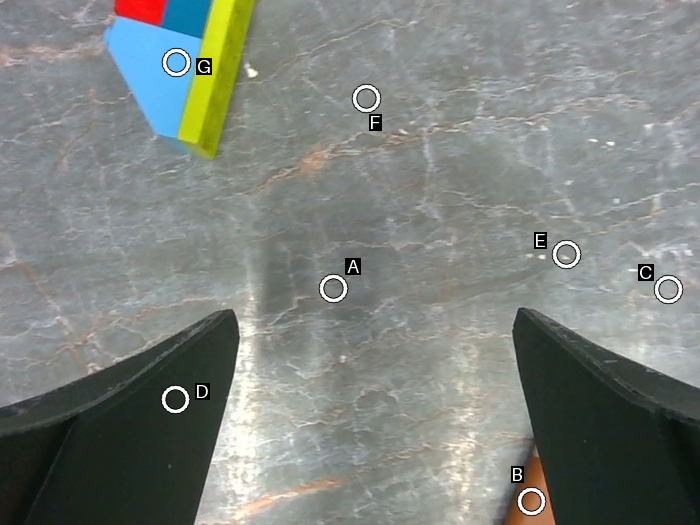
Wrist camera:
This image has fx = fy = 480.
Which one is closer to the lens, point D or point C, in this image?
The nearer to the camera, of point D and point C, is point D.

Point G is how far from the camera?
Point G sits 8.7 inches from the camera.

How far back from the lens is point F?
Along the camera's viewing axis, point F is 10.1 inches out.

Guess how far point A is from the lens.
The camera sees point A at a depth of 10.0 inches.

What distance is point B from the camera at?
The depth at point B is 9.6 inches.

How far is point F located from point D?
distance from point F to point D is roughly 7.8 inches

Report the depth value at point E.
In camera coordinates, point E has a depth of 10.2 inches.

